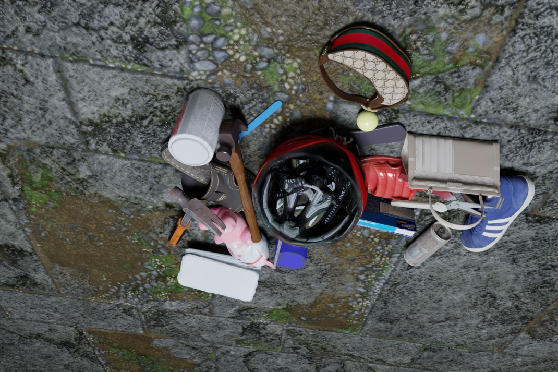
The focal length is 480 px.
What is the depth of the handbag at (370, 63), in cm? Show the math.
Opposite edges: (319, 66), (412, 66)
Physical size parallel to the image plane ≈ 15.7 cm
Size in pixels = 412 - 319 = 93 px
Depth = focal length * physical size / size in pixels = 480 * 15.7 / 93 = 81.0 cm
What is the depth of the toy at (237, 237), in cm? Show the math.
Opposite edges: (209, 209), (269, 255)
Physical size parallel to the image plane ≈ 18.5 cm
Size in pixels = sqrt((269 - 209)^2 + (255 - 209)^2) = 76 px
Depth = focal length * physical size / size in pixels = 480 * 18.5 / 76 = 116.8 cm
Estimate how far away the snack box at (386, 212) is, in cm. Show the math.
Opposite edges: (361, 215), (416, 231)
Physical size parallel to the image plane ≈ 12.5 cm
Size in pixels = sqrt((416 - 361)^2 + (231 - 215)^2) = 57 px
Depth = focal length * physical size / size in pixels = 480 * 12.5 / 57 = 105.3 cm
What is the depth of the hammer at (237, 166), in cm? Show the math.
Opposite edges: (236, 119), (252, 242)
Physical size parallel to the image plane ≈ 25.2 cm
Size in pixels = sqrt((252 - 236)^2 + (242 - 119)^2) = 124 px
Depth = focal length * physical size / size in pixels = 480 * 25.2 / 124 = 97.5 cm
